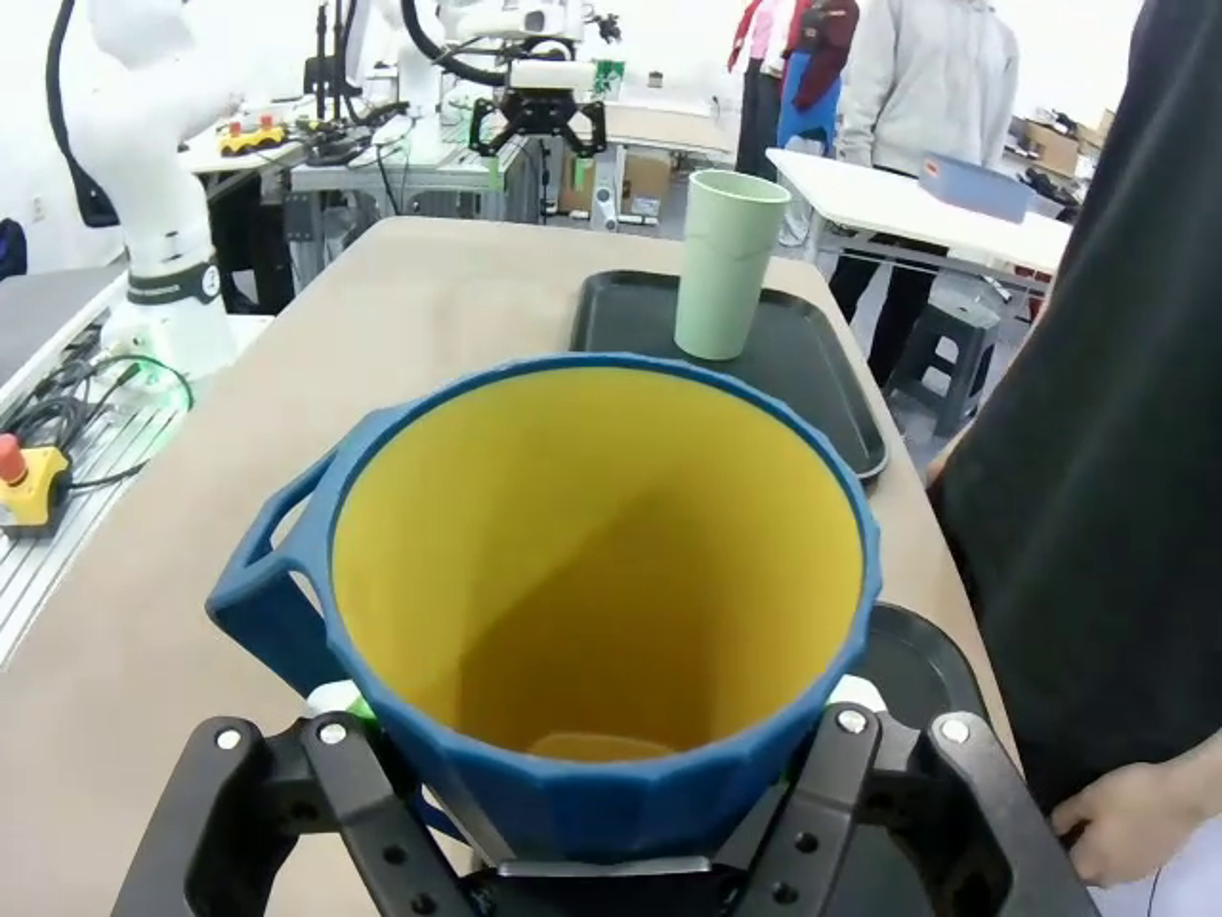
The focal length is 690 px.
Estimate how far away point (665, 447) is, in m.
0.134
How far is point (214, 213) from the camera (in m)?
1.807
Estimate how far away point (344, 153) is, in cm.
164.1
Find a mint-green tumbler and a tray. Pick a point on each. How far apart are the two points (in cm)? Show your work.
Mint-green tumbler: at (736, 211), depth ≈ 53.2 cm
Tray: at (795, 362), depth ≈ 64.5 cm
Gap in the image plane ≈ 13.1 cm
Depth gap = 64.5 - 53.2 = 11.3 cm
Total distance = √(gap in the image plane² + depth gap²) = √(13.1² + 11.3²) = 17.3 cm
